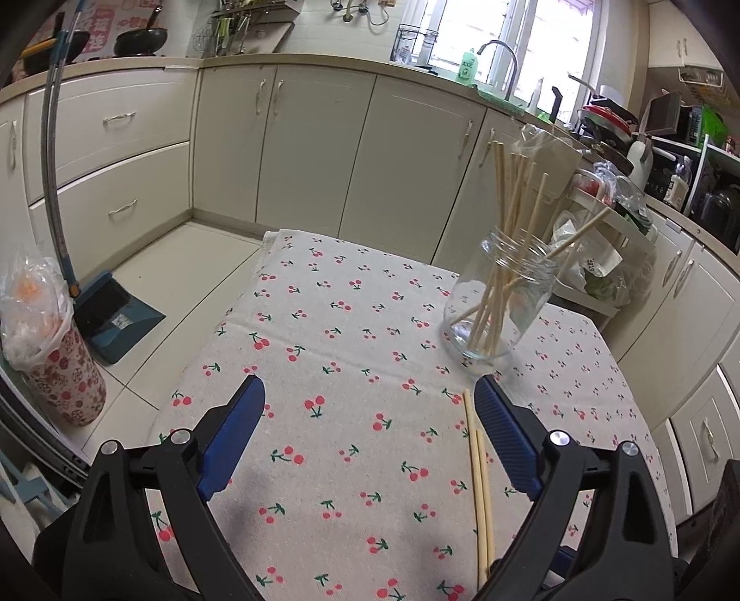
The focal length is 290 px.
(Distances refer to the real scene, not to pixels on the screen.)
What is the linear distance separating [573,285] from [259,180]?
1.198 meters

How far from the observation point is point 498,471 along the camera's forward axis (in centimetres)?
16.7

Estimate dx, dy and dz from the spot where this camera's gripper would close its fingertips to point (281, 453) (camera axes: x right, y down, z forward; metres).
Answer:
(-0.051, 0.057, 0.018)

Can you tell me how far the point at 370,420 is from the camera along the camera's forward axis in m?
0.185

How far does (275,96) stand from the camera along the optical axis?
2.635 feet

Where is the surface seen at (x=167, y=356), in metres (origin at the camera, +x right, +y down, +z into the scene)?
(-0.542, 0.149, 0.624)

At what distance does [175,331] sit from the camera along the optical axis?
2.276ft

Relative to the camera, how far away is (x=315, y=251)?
1.107ft

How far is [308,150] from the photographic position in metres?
0.916

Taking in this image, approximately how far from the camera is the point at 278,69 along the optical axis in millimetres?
737

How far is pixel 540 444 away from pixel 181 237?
136.2cm

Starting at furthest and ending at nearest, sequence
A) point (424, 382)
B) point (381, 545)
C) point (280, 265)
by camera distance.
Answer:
point (280, 265), point (424, 382), point (381, 545)

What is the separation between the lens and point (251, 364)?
0.193 meters

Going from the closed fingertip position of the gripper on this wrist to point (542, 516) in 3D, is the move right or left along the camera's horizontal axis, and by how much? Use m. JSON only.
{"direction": "right", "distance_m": 0.039}

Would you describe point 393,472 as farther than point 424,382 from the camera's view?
No

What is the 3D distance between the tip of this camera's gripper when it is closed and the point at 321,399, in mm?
74

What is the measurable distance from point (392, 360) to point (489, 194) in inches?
33.75

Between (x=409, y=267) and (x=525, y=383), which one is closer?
(x=525, y=383)

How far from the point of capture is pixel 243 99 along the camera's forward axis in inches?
32.14

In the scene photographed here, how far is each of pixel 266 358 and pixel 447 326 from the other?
0.580 feet

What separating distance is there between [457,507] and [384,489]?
0.051 m

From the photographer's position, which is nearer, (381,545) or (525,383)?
(381,545)

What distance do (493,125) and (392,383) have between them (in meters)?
0.910

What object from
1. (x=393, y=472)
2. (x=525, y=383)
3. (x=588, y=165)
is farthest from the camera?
(x=588, y=165)

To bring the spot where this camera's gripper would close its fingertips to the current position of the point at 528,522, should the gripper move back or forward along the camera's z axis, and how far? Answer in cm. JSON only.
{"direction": "back", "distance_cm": 9.1}

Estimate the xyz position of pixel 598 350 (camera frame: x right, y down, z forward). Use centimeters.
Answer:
(35.1, 7.5, 32.4)

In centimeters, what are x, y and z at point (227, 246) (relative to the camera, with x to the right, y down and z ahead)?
(-59.1, -23.1, 108.3)
